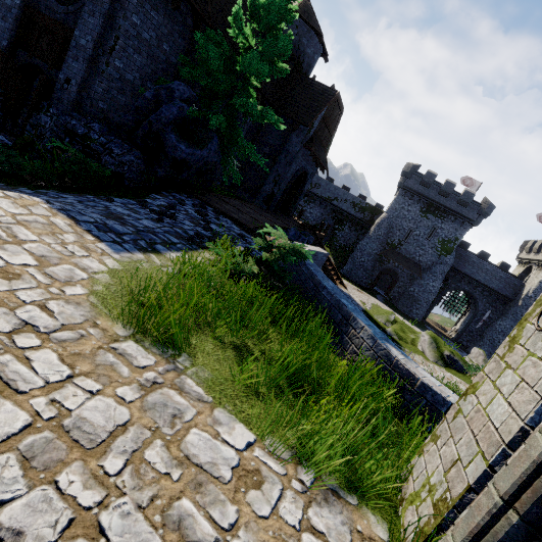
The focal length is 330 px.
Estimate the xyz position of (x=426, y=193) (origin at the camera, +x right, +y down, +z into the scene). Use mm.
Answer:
(19971, -9986, 41291)

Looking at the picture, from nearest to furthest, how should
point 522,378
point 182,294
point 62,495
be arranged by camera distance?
point 62,495 < point 522,378 < point 182,294

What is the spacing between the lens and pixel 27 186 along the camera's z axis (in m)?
7.71

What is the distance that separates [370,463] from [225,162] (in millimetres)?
12169

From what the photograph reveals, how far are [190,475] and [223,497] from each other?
26cm

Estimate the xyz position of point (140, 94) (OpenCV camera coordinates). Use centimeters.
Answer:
(-500, -679, 1259)

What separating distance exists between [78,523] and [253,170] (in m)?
22.1

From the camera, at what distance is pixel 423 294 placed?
42.2 metres

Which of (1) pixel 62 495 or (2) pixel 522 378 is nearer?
(1) pixel 62 495

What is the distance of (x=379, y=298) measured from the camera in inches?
1668

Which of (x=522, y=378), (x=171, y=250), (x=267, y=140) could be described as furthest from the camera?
(x=267, y=140)

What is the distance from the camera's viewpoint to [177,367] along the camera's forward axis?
3076 millimetres

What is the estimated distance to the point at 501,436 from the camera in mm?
2139

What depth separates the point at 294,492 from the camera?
2456 mm

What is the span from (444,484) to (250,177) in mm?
21603

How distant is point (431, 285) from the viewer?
137ft

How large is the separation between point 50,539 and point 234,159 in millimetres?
13020

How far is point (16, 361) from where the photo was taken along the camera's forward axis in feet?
7.65

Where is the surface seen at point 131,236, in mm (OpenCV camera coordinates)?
(-2300, -576, 5444)

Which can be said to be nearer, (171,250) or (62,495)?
(62,495)

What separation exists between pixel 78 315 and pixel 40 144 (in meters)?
11.5

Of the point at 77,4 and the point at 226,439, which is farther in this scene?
the point at 77,4

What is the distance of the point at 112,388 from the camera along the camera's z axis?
2508 mm
